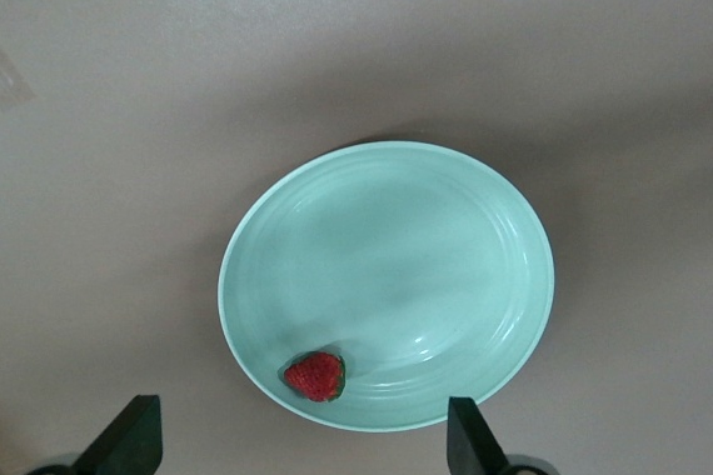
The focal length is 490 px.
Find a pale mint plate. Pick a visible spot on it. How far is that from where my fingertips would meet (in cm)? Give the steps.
Where the fingertips would meet: pixel (306, 407), depth ≈ 16.4 cm
Pale mint plate: pixel (433, 244), depth ≈ 29.5 cm
Ahead = object depth − fingertip depth = 29.5 − 16.4 = 13.1 cm
Right of the fingertips ≈ 6.9 cm
Down from the fingertips ≈ -5.0 cm
Total distance = √(ahead² + right² + down²) = √(13.1² + 6.9² + (-5.0)²) = 15.6 cm
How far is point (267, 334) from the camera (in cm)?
30.9
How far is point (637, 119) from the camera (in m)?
0.273
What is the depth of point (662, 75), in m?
0.264
